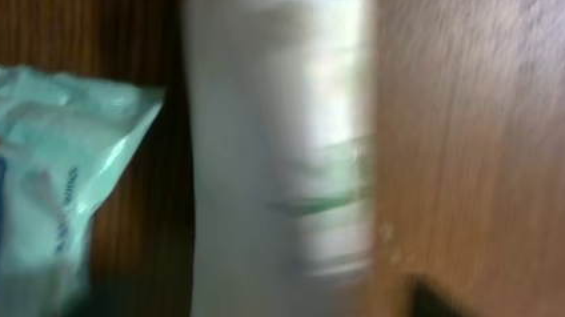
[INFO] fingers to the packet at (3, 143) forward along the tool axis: 2.9 cm
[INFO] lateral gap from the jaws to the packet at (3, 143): 6.6 cm left
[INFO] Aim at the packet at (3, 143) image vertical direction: Up
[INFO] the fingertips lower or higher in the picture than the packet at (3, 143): Lower
